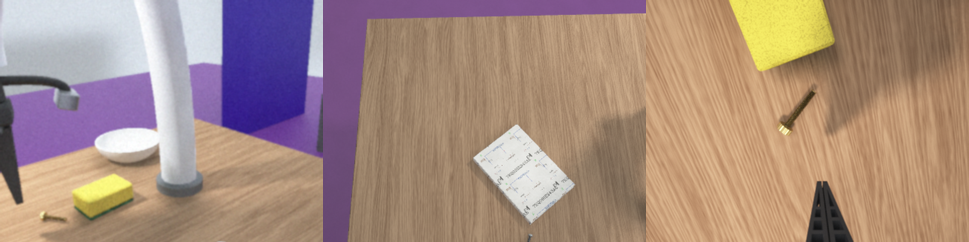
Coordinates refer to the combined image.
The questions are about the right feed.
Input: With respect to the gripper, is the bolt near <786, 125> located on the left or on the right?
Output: My answer: left.
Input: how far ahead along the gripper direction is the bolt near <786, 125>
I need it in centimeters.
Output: Approximately 4.8 cm.
